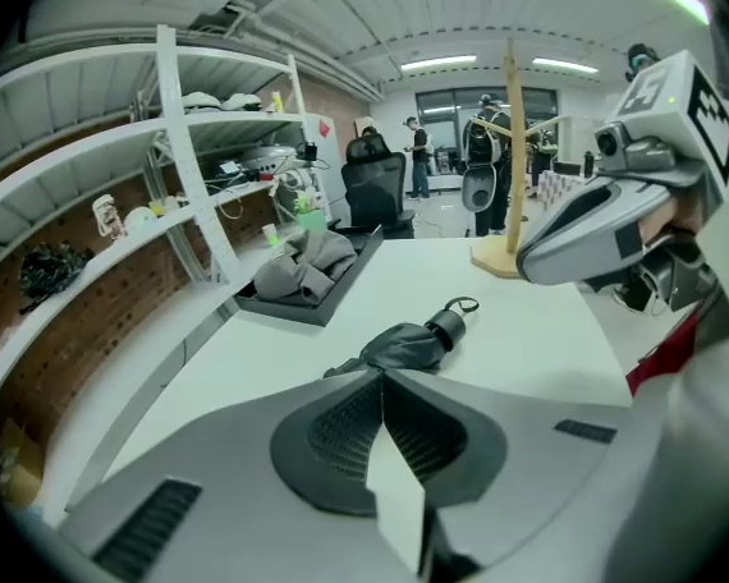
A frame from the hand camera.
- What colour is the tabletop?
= White
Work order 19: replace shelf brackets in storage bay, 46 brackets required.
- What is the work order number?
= 19
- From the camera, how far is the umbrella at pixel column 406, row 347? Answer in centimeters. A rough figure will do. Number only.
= 17
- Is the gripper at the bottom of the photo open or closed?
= The gripper looks closed, with its fingers meeting at the tip.
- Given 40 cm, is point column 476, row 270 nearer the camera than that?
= Yes
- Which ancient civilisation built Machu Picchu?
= The Inca
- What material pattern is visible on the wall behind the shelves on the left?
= Brick
